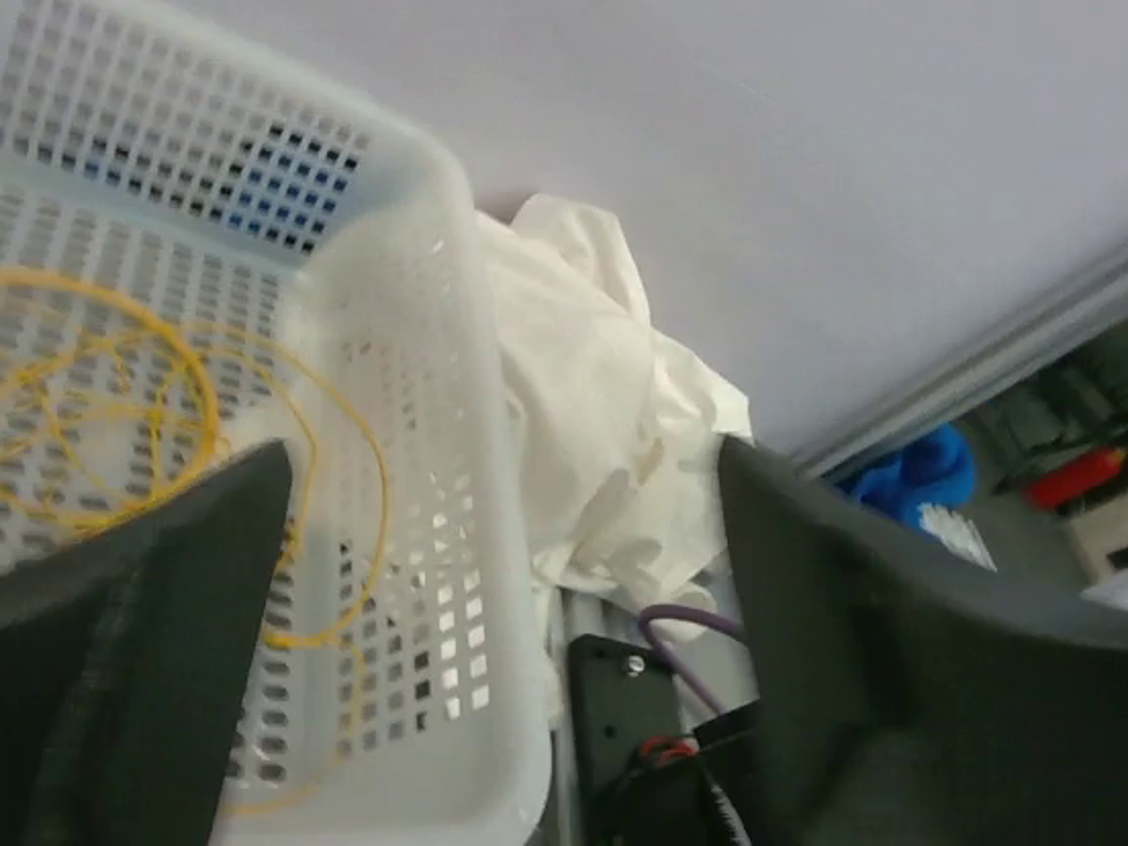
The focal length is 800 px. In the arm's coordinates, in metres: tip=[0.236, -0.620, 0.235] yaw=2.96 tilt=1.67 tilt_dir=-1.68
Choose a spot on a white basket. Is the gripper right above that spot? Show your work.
White basket: at (45, 119)
Spot straight below the gripper: (168, 785)
Error right in the picture ≈ -0.148 m
Error up in the picture ≈ 0.251 m
Picture right, in the arm's axes = (cos(yaw), sin(yaw)) = (cos(2.96), sin(2.96)) = (-0.984, 0.181)
Picture up, in the arm's axes = (-sin(yaw), cos(yaw)) = (-0.181, -0.984)
Move = error right × picture right + error up × picture up = -0.148 × (-0.984, 0.181) + 0.251 × (-0.181, -0.984) = (0.100, -0.274) m
New position = tip + move = (0.236, -0.620) + (0.100, -0.274) = (0.336, -0.894) m
Distance to move = √(0.100² + (-0.274)²) = 0.292 m
Lined up (within 0.02 m)? 0.292 ≥ 0.02, so no
